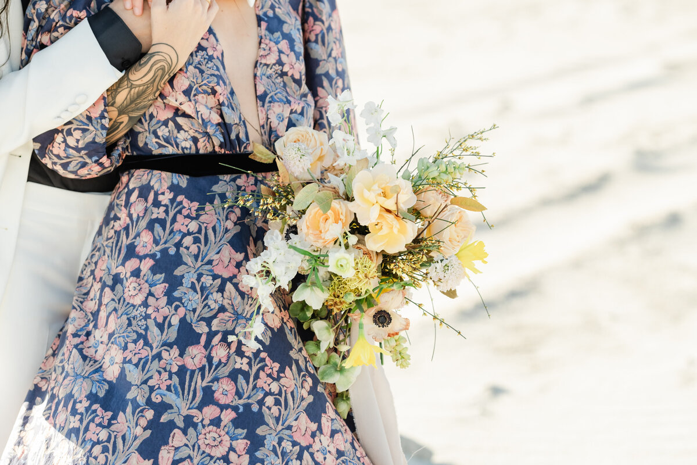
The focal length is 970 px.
Prompt: In the real world, how wide is the bridal bouquet at [359, 238] in feet? Format: JSON
Response: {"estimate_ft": 1.3}

Prompt: What is the longest measurement of the peach rose at [380, 193] in feet? Format: JSON
Response: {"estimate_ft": 0.3}

Prompt: How far are the bridal bouquet at [359, 238] and the black shirt cuff at [115, 39] from each other in feet? Format: JSON
Response: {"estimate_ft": 1.7}

